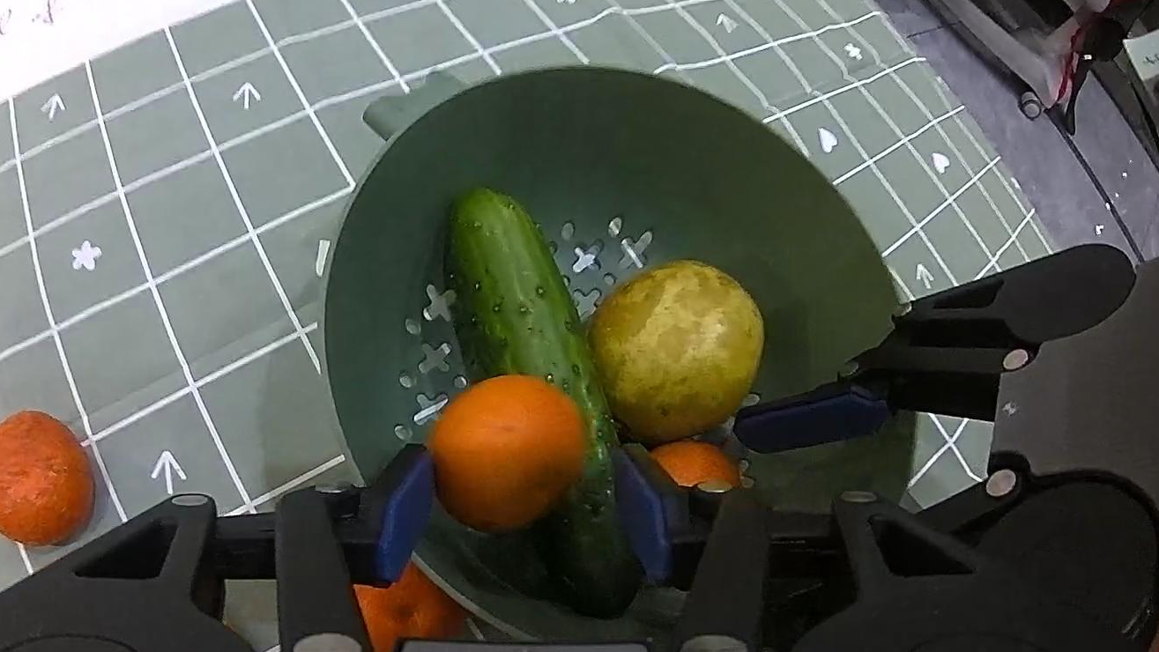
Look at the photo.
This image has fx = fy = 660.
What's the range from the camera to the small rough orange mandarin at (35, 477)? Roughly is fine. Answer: ~17cm
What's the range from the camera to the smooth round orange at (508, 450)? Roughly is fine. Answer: ~15cm
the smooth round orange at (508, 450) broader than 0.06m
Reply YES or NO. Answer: NO
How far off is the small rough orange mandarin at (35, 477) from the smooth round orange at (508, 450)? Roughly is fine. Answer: ~16cm
